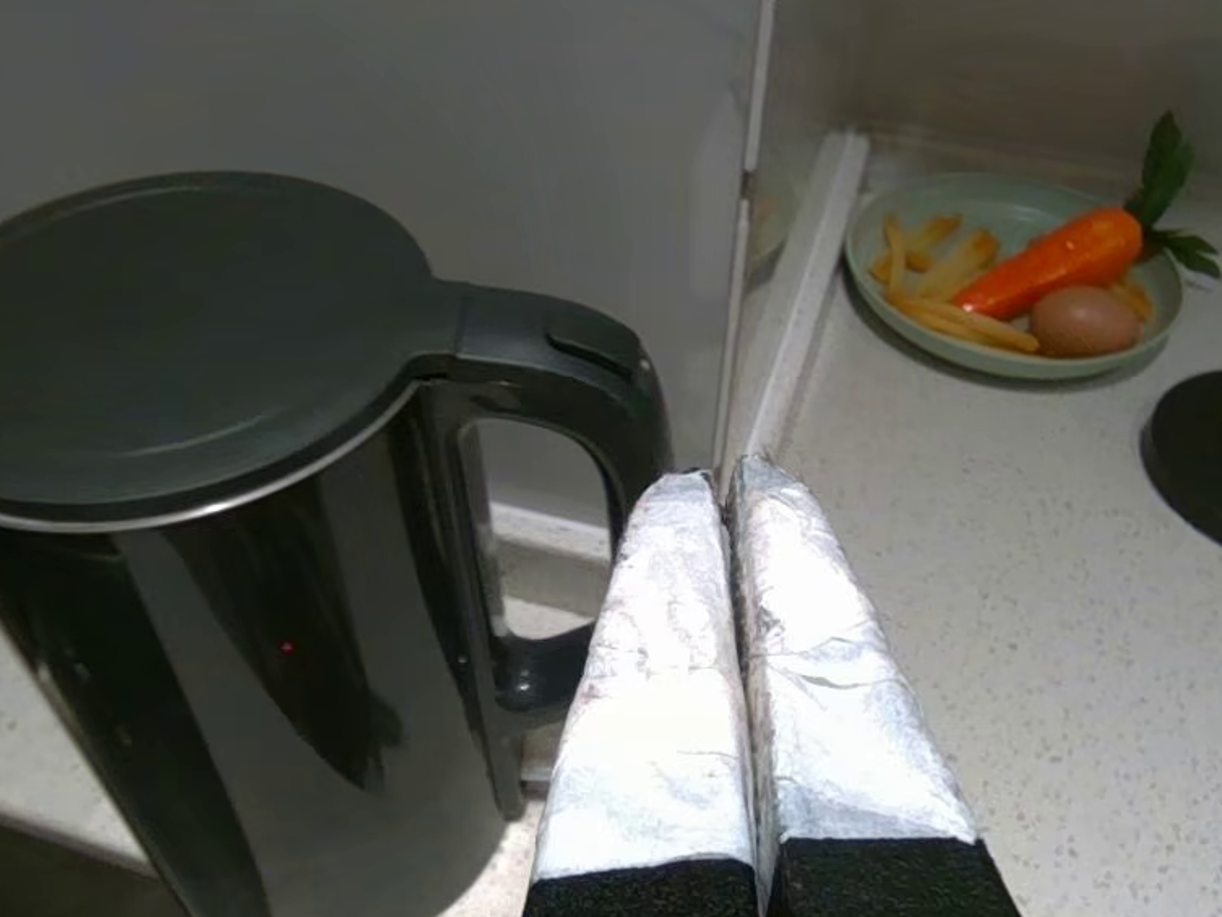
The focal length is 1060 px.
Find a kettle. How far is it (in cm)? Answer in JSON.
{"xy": [205, 580], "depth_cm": 22.5}
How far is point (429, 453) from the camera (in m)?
0.254
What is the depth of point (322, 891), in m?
0.336
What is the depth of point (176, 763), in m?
0.275
